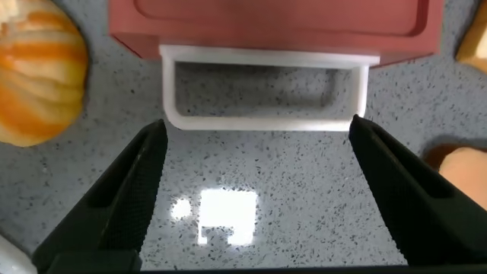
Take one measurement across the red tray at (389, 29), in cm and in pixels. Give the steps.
Real size: about 19.1 cm
Edge pixels: (110, 32), (440, 32)
Size in the image = 440 - 110 = 330 px
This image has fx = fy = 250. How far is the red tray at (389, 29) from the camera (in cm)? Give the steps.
Depth = focal length * real size / size in the image = 250 * 19.1 / 330 = 14.5 cm
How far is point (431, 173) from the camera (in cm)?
7.9
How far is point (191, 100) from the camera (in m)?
0.210
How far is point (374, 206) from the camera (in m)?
0.245
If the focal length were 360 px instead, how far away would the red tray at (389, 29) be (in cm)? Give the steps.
Depth = focal length * real size / size in the image = 360 * 19.1 / 330 = 20.8 cm
